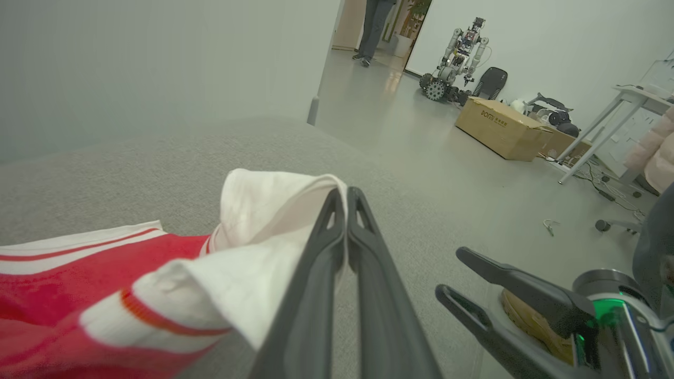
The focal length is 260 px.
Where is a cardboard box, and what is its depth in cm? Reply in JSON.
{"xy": [501, 128], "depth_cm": 205.5}
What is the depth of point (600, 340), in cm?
13.6
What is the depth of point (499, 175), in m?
1.83
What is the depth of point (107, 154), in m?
0.30
